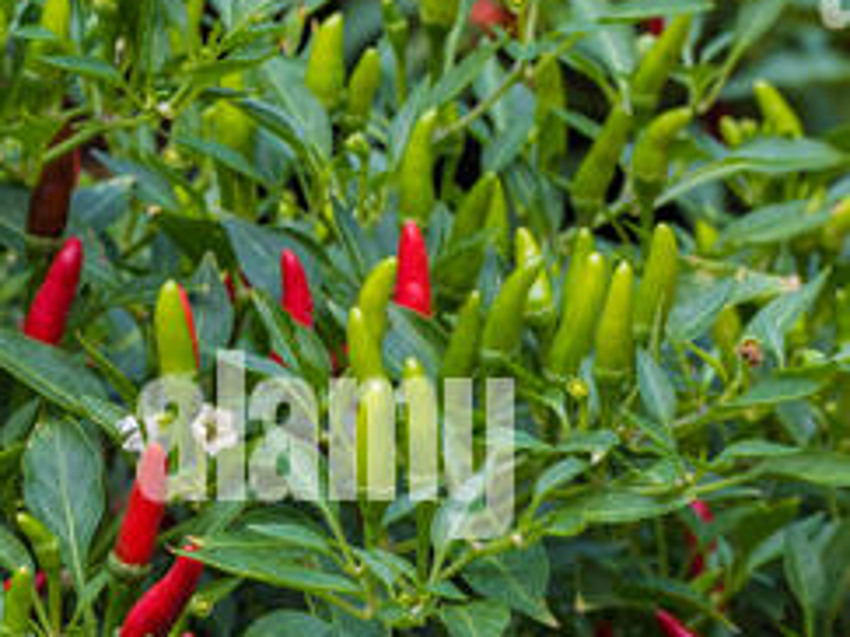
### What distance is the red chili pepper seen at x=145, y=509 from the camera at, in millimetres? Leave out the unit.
762

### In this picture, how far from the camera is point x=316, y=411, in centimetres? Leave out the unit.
76.1

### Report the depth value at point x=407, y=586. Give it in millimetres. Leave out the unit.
744

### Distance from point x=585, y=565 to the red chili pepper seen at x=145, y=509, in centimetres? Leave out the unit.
14.7

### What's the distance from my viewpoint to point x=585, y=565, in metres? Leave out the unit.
0.854

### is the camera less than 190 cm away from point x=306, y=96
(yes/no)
yes

